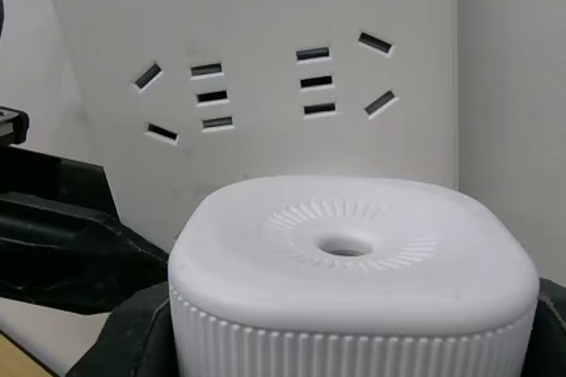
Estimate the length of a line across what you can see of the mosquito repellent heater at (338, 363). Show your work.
True span ≈ 5.0 cm
Edge pixels: (178, 363), (524, 363)
Apparent span = 524 - 178 = 346 px
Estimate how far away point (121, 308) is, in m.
0.08
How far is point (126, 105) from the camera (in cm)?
10.9
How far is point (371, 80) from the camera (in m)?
0.11
